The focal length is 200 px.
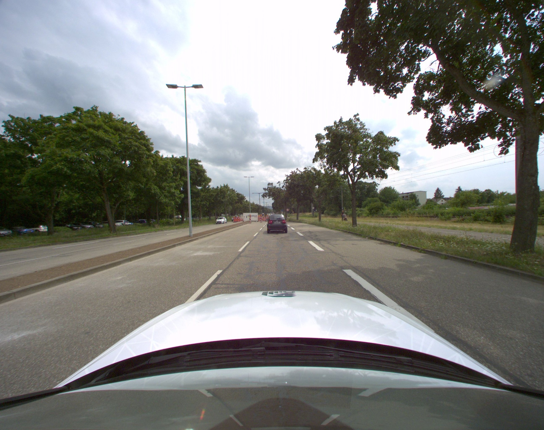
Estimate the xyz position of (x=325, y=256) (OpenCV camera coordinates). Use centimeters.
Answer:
(177, 151, 726)

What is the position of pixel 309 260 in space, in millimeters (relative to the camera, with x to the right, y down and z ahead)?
(1090, 1513, 6680)

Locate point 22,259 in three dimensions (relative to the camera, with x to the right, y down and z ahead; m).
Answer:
(-10.99, 1.95, 8.83)

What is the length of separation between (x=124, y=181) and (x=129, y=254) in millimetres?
21793

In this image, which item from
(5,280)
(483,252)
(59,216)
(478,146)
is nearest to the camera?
(5,280)

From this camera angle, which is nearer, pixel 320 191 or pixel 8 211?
pixel 320 191

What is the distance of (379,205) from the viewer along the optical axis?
5079 cm

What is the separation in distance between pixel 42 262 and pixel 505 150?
698 inches

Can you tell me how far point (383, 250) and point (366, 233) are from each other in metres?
5.15

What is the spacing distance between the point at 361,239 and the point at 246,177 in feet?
126

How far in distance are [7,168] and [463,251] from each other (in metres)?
37.6

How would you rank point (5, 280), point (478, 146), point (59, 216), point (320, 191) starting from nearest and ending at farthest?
point (5, 280) → point (478, 146) → point (320, 191) → point (59, 216)

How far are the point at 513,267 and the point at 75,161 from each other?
2449 cm

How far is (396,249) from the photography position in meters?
8.27

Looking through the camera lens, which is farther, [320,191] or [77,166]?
[320,191]

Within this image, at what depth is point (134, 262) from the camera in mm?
6828

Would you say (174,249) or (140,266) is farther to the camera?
(174,249)

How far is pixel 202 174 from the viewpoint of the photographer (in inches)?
1706

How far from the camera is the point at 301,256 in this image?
7.23m

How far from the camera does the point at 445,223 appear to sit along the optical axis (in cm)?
1848

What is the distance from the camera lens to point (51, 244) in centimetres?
1496

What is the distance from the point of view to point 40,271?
18.0 feet

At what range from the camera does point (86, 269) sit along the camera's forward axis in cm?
541
